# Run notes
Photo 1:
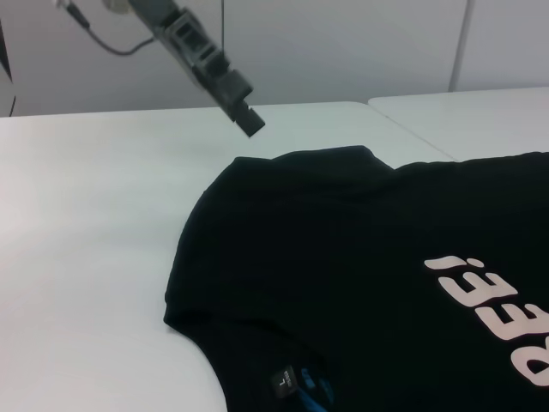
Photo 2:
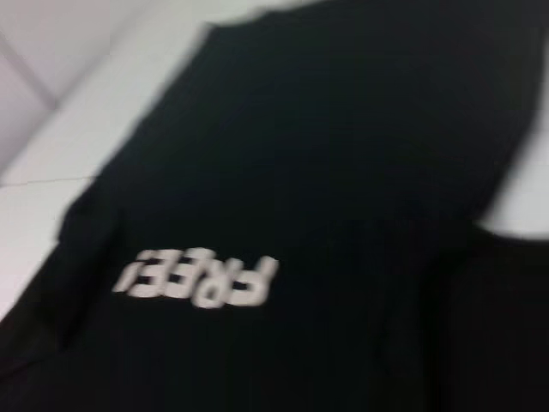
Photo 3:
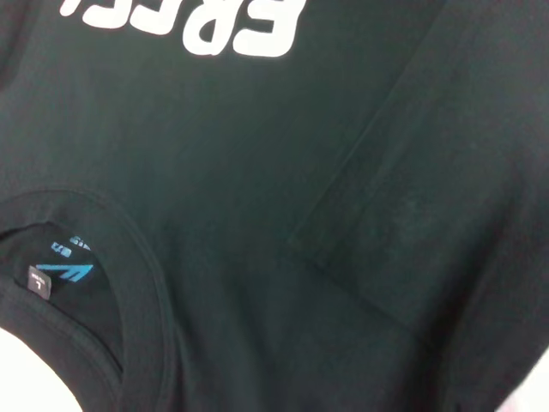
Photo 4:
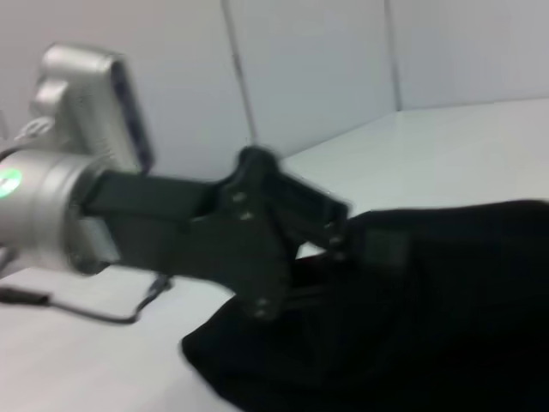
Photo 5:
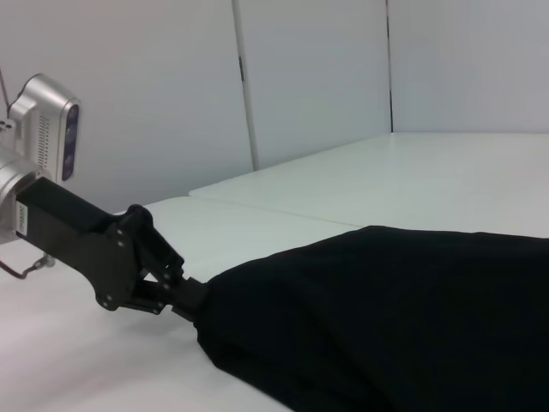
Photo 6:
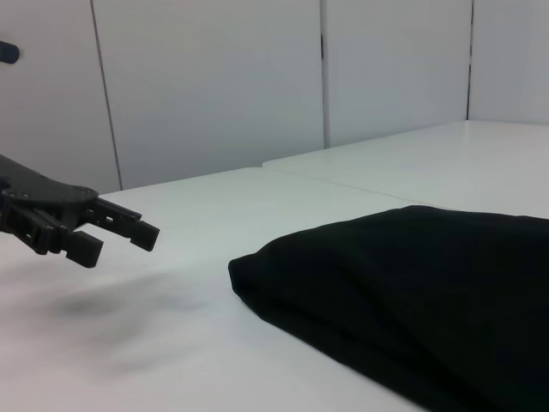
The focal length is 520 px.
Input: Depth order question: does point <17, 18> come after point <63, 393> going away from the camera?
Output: yes
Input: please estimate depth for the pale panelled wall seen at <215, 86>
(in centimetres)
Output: Roughly 92.1 cm from the viewpoint.
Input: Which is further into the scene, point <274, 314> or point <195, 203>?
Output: Point <195, 203> is the more distant one.
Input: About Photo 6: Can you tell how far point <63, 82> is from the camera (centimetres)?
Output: I'd estimate 81.5 cm.
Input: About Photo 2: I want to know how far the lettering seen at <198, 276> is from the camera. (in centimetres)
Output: Looks like 47.8 cm.
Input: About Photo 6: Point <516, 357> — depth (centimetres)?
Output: 30.7 cm, roughly.
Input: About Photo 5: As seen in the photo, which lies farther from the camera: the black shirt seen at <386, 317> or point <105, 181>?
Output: Point <105, 181> is further.
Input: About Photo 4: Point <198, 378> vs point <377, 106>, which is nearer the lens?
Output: Point <198, 378>, it seems.
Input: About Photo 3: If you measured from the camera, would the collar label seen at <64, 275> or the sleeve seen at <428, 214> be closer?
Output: The sleeve, it seems.
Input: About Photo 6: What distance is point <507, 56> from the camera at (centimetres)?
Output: Roughly 112.4 cm from the viewpoint.
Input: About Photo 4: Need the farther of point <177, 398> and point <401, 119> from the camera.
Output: The more distant is point <401, 119>.
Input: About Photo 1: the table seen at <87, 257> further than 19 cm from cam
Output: yes
